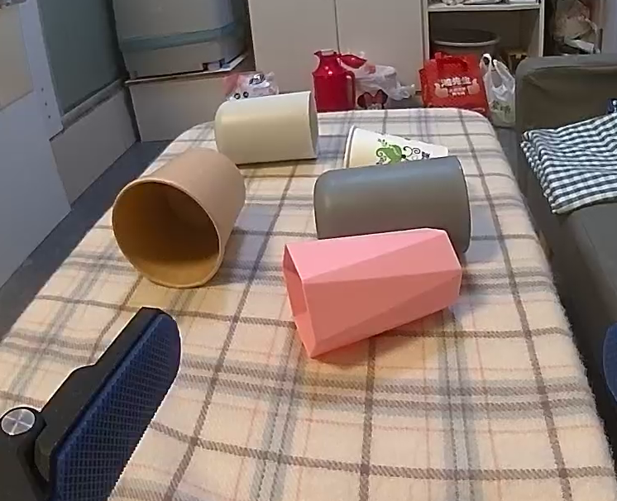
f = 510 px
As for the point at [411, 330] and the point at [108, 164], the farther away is the point at [108, 164].
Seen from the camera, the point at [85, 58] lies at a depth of 1.77 m.
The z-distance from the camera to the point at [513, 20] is 1.86 m.
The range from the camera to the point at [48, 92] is 1.55 m.
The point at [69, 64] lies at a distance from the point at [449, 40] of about 1.51 m.
